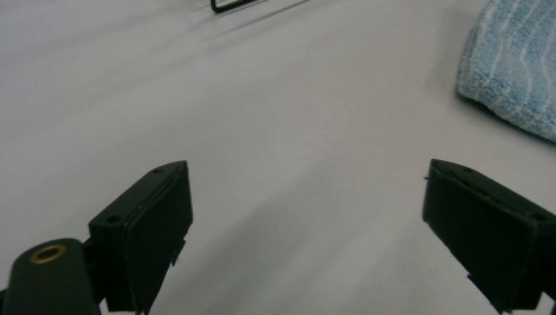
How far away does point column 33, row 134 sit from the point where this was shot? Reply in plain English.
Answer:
The camera sees point column 33, row 134 at a depth of 0.157 meters.
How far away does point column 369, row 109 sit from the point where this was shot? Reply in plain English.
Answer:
The camera sees point column 369, row 109 at a depth of 0.195 meters.
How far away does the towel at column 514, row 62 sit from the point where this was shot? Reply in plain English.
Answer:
The camera sees the towel at column 514, row 62 at a depth of 0.207 meters.
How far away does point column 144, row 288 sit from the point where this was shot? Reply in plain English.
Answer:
The camera sees point column 144, row 288 at a depth of 0.067 meters.
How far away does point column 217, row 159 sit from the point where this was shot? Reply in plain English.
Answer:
The camera sees point column 217, row 159 at a depth of 0.161 meters.
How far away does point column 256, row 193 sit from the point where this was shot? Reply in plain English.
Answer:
The camera sees point column 256, row 193 at a depth of 0.153 meters.
